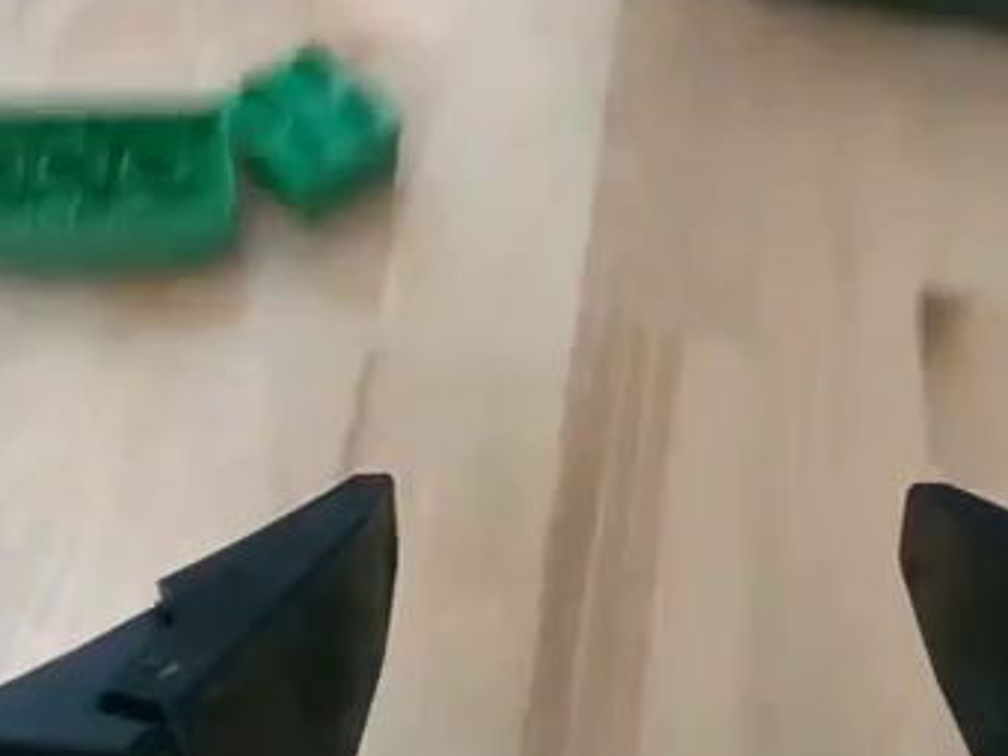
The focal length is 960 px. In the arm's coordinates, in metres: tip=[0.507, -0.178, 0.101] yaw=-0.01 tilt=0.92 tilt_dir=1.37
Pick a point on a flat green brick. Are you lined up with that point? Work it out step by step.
Flat green brick: pixel (72, 179)
Where the gripper would land if lowered vertically: (496, 711)
Gap right in the picture ≈ -0.099 m
Gap up in the picture ≈ 0.097 m
Picture right, in the arm's axes = (cos(yaw), sin(yaw)) = (cos(-0.01), sin(-0.01)) = (1.000, -0.010)
Picture up, in the arm's axes = (-sin(yaw), cos(yaw)) = (0.010, 1.000)
Move = gap right × picture right + gap up × picture up = -0.099 × (1.000, -0.010) + 0.097 × (0.010, 1.000) = (-0.098, 0.098) m
Goal = tip + move = (0.507, -0.178) + (-0.098, 0.098) = (0.409, -0.080) m
Length of the move = √((-0.098)² + 0.098²) = 0.139 m
Lined up (within 0.02 m)? 0.139 ≥ 0.02, so no
